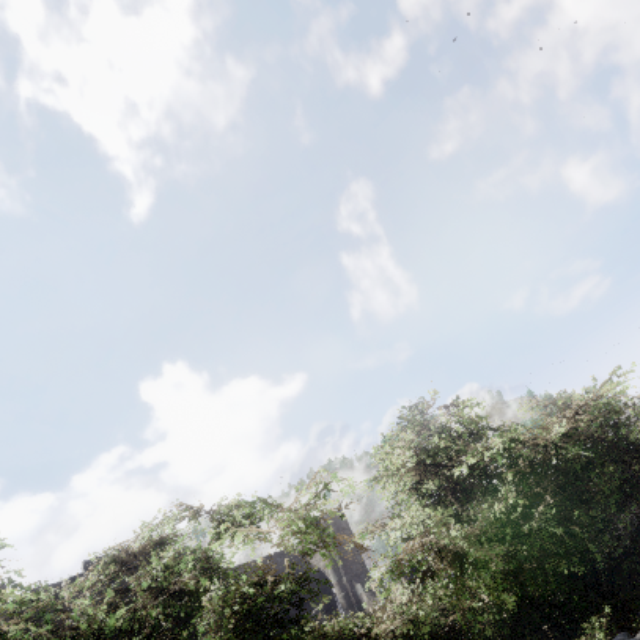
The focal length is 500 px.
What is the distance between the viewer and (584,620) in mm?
11375

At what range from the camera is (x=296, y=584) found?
7.57 meters

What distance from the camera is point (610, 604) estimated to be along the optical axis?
11001 mm

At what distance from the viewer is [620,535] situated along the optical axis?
12599 mm

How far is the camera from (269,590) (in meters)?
7.70

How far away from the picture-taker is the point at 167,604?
9.04 meters

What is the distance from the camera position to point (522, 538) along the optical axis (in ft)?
33.9

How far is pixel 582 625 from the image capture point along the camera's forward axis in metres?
9.89

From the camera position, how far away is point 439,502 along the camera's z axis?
12.8 m
